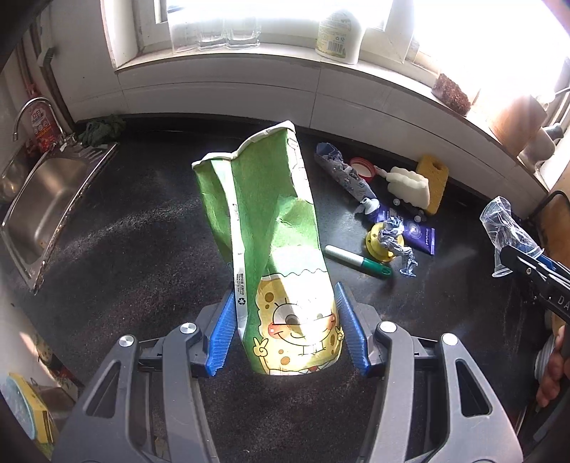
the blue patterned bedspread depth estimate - No blue patterned bedspread in this image
the point at (352,158) z-depth - 15 inches
the point at (144,289) camera depth - 10 inches
depth to the black counter seen at (135,249) - 11 inches
purple packet in view - Yes
